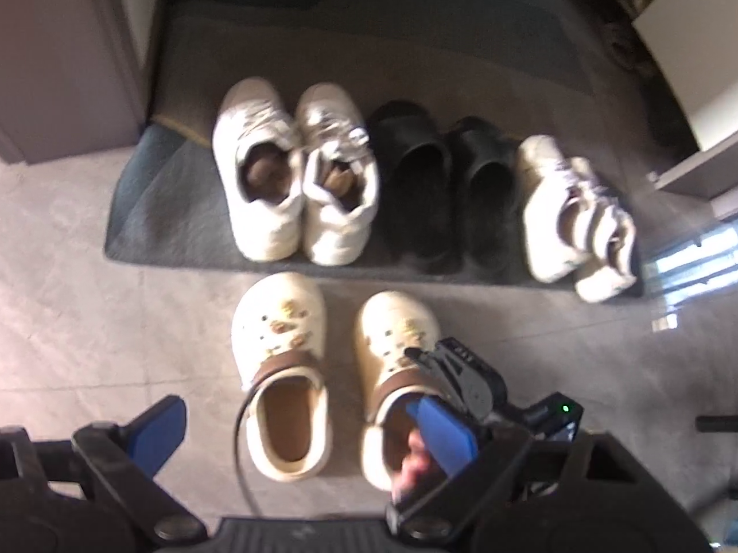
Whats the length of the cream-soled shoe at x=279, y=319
It's about 0.260 metres long.
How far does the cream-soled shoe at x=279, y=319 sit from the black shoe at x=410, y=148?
I'd say 0.306 metres.
